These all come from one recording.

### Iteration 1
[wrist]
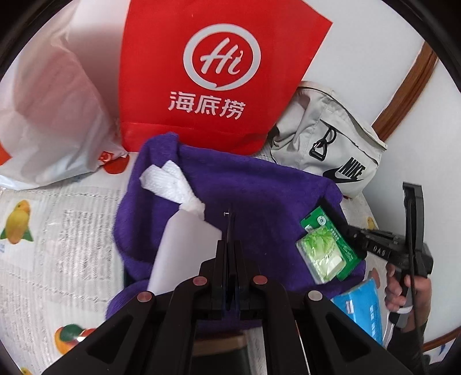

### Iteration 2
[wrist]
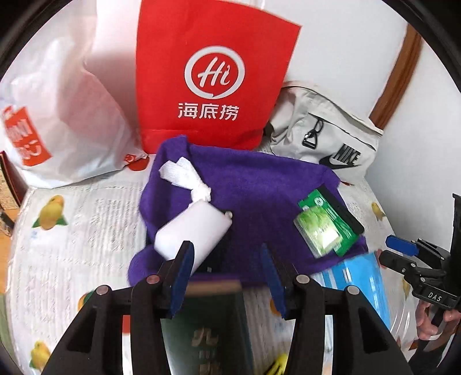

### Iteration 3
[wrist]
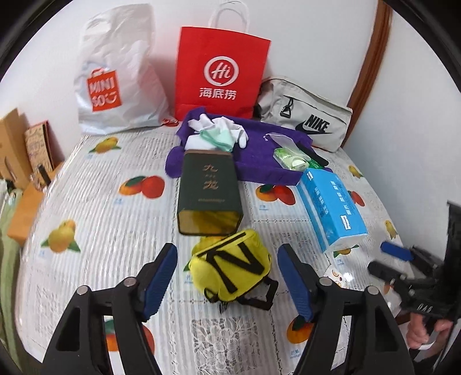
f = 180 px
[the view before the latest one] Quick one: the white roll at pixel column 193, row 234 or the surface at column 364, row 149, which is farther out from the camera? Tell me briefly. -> The surface at column 364, row 149 is more distant.
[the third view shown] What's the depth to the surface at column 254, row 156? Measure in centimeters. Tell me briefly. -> The depth is 39.6 cm.
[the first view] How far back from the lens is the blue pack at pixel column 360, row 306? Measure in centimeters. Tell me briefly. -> Estimated at 15.1 cm.
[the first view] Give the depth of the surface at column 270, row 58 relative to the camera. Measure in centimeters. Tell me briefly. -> The camera is 15.4 cm from the surface at column 270, row 58.
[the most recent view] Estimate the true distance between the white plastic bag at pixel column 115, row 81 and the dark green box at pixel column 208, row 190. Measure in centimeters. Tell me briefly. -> My estimate is 31.5 cm.
